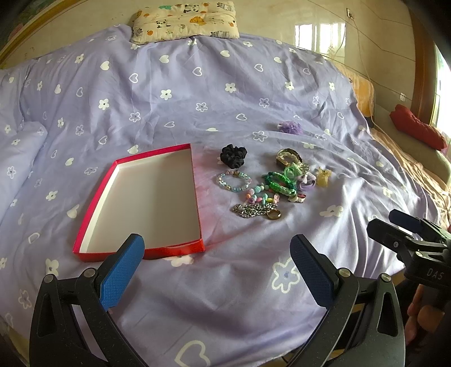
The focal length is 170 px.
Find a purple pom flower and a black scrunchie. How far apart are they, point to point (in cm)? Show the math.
Purple pom flower: at (287, 126), depth ≈ 49.2 cm
Black scrunchie: at (232, 157), depth ≈ 35.6 cm
Difference in the image plane ≈ 22.5 cm
Depth difference = 49.2 - 35.6 = 13.6 cm
Straight-line distance = sqrt(difference in the image plane^2 + depth difference^2) = sqrt(22.5^2 + 13.6^2) = 26.3 cm
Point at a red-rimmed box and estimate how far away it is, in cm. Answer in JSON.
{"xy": [144, 195], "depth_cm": 32.3}
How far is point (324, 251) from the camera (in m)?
0.19
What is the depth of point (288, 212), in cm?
25.9
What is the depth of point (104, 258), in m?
0.19
